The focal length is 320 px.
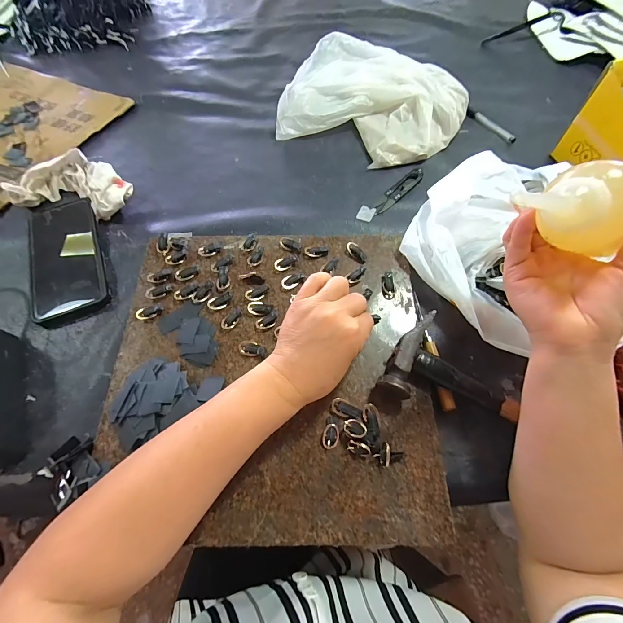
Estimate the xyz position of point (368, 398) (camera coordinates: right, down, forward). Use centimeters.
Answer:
(5.1, 7.9, 28.7)

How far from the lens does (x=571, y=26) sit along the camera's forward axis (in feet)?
2.059

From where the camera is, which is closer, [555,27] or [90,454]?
[90,454]

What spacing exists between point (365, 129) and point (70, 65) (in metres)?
0.591

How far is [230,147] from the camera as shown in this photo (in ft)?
1.574

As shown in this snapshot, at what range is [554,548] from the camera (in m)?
0.233

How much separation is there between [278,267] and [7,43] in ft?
2.500

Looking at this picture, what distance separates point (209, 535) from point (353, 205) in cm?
38.0

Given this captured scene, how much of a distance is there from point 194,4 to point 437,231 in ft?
2.873

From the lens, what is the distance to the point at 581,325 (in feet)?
0.679

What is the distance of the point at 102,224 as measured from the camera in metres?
0.402

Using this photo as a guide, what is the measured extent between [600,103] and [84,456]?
2.200ft

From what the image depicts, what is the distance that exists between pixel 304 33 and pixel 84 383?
0.753 meters

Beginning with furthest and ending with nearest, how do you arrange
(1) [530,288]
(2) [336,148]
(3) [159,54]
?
(3) [159,54] > (2) [336,148] > (1) [530,288]

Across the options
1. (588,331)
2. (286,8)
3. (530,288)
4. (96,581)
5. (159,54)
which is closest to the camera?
(96,581)

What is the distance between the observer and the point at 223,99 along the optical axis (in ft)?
1.802

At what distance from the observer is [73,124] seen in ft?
1.633

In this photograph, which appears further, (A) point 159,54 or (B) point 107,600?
(A) point 159,54

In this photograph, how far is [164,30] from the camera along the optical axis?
67.1 centimetres

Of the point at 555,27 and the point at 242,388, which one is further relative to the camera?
the point at 555,27

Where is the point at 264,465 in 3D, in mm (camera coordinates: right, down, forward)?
(-39, 128, 263)

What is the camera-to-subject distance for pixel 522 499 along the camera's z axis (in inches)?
9.71

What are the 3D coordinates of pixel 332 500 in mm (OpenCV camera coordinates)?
(17, 151, 252)
